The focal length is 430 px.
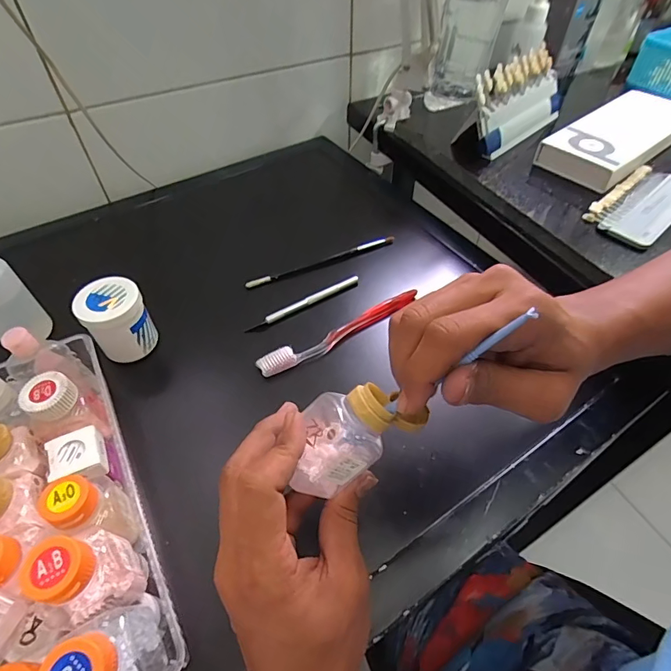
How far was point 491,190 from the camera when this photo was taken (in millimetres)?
483

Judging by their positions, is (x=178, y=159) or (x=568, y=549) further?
(x=568, y=549)

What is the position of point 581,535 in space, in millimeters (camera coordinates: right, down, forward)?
(957, 778, 1665)

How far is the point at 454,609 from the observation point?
41.8 centimetres

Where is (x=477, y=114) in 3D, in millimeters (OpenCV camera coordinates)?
(162, -252, 489)

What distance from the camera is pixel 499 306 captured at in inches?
8.40

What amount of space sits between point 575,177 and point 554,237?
11.9cm

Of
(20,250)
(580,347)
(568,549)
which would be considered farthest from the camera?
(568,549)

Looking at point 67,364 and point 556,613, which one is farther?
point 556,613

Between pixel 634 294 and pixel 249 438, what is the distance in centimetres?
27.0

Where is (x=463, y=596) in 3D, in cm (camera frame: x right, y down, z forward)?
(12.7, 25.7, 42.2)

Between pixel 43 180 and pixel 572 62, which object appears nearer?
pixel 43 180

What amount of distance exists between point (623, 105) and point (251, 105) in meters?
0.489

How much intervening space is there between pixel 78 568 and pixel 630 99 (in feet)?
2.410

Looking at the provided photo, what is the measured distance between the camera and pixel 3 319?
40.0 centimetres

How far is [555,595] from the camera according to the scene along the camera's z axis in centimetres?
42.7

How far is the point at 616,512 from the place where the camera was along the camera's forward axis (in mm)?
1602

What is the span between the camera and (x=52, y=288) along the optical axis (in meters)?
0.583

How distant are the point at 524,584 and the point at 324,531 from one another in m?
0.302

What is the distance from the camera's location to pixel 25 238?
555 millimetres

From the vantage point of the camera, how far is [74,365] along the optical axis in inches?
14.13

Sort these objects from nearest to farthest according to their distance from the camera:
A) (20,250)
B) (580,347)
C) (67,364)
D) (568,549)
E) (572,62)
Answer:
(580,347) → (67,364) → (20,250) → (572,62) → (568,549)

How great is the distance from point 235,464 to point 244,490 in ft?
0.101
